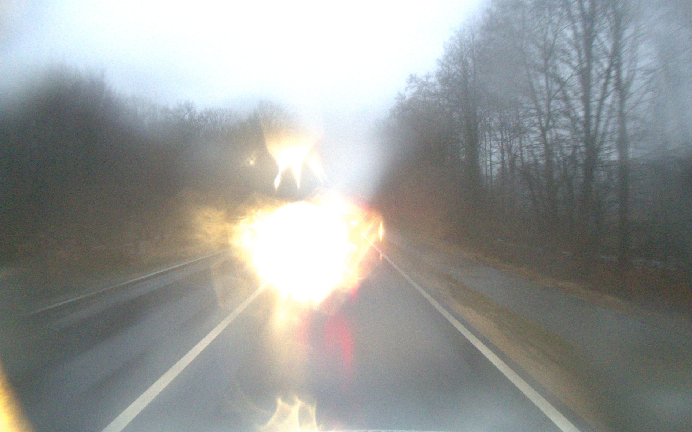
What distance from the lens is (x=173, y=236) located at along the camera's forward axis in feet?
139

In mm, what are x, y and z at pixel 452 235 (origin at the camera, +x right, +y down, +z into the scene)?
(7638, 1331, 42227)

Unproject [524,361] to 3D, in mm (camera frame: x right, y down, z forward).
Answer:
(2004, 1557, 6621)

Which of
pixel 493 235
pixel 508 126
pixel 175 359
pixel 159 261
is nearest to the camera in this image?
pixel 175 359

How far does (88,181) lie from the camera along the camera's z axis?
1235 inches

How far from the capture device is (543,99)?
24.5 m

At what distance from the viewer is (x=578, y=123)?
2385 cm

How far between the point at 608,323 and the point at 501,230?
3974cm

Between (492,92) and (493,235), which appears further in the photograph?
(493,235)

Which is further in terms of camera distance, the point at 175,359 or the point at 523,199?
the point at 523,199

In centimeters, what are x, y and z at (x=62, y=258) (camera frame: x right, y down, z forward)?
(-1083, 154, 2278)

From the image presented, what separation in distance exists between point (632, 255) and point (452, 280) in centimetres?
752

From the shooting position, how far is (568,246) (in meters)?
25.2

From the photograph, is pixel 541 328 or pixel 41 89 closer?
pixel 541 328

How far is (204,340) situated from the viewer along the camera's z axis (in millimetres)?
7164

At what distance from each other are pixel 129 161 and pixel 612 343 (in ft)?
99.1

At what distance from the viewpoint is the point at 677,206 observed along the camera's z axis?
64.5 ft

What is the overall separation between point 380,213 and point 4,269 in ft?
67.9

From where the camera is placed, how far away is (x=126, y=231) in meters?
29.7

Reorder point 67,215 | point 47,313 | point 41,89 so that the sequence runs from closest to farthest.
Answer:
point 47,313, point 67,215, point 41,89

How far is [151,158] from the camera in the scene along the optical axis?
32.0 metres

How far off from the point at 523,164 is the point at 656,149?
9812mm

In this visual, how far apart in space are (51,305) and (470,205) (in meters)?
30.3
